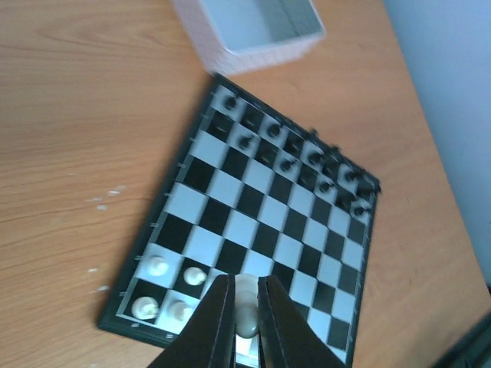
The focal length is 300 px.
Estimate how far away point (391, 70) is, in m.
0.549
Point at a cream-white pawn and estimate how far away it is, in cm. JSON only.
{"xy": [143, 307], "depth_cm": 25.3}
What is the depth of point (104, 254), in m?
0.265
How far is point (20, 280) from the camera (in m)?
0.234
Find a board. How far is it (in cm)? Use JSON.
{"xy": [258, 198], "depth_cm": 33.3}
